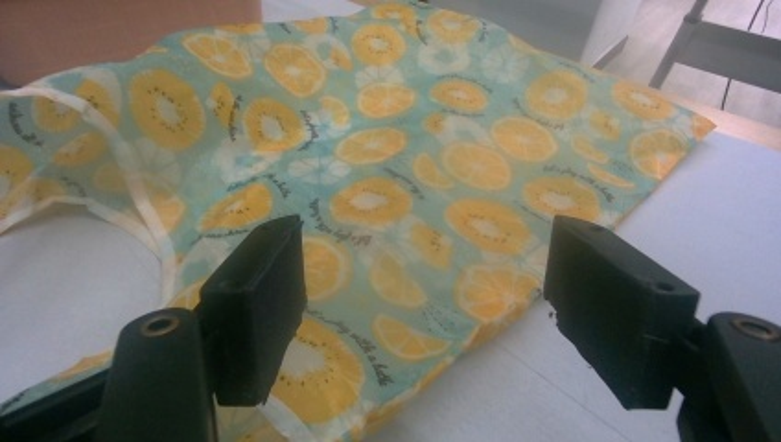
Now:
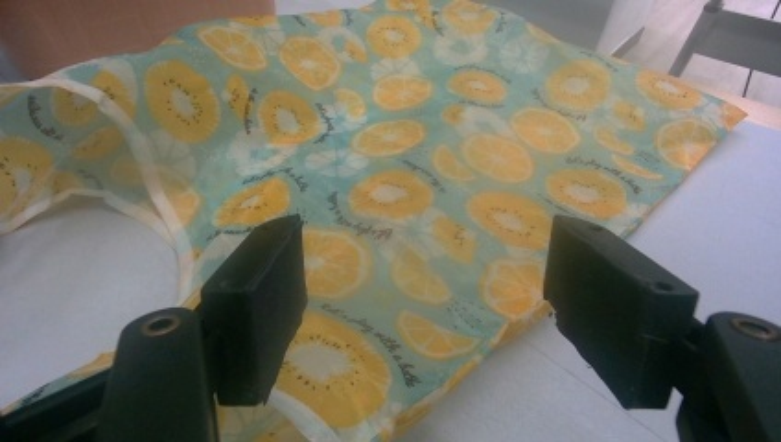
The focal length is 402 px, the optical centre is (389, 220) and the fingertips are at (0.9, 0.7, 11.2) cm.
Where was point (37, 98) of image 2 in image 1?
[19, 105]
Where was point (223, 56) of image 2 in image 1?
[208, 64]
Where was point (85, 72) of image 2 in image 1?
[69, 81]
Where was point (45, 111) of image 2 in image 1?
[26, 118]
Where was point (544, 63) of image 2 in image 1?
[524, 73]
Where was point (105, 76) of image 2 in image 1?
[89, 85]
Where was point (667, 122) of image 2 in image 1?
[641, 132]
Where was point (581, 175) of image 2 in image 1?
[557, 183]
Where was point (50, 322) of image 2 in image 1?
[30, 329]
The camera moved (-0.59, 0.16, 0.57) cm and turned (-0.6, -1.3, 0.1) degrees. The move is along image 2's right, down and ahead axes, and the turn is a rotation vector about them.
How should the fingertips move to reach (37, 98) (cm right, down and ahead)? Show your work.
In image 1: (19, 105)
Lens distortion: small
With the camera's turn undone = (19, 105) rotated by (0.6, 1.3, -0.1) degrees = (34, 103)
Disparity in y = 103 - 98 = 5 px, too small to triangulate
Depth by eye ≈ 21.1 cm
Right of the camera ≈ -18.7 cm
Down from the camera ≈ -6.5 cm
From the fingertips = (right, down, depth) - fingertips = (-18.7, -6.5, 21.1) - (0.9, 0.7, 11.2) = (-19.6, -7.2, 9.9) cm
Would closing now pinch that exact spot? no
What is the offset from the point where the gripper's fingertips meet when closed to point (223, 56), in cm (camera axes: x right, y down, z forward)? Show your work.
In image 1: (208, 64)
Lens distortion: small
With the camera's turn undone = (208, 64) rotated by (0.6, 1.3, -0.1) degrees = (218, 61)
Disparity in x = 218 - 223 = -5 px, too small to triangulate
Depth by eye ≈ 27.1 cm
Right of the camera ≈ -11.3 cm
Down from the camera ≈ -11.2 cm
From the fingertips = (right, down, depth) - fingertips = (-11.3, -11.2, 27.1) - (0.9, 0.7, 11.2) = (-12.2, -11.9, 15.9) cm
Would closing now pinch that exact spot? no
